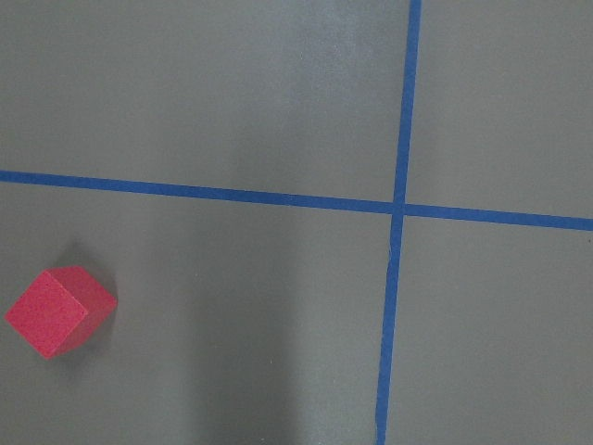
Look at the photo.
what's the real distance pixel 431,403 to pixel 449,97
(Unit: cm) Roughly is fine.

About 26 centimeters apart.

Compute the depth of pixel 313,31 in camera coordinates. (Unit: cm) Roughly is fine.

I'd estimate 38 centimeters.

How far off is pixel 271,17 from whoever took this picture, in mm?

That's 379 millimeters.

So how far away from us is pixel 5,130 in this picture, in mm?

388 millimeters.

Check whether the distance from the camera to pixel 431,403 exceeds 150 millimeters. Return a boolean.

True

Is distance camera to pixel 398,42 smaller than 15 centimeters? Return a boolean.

False

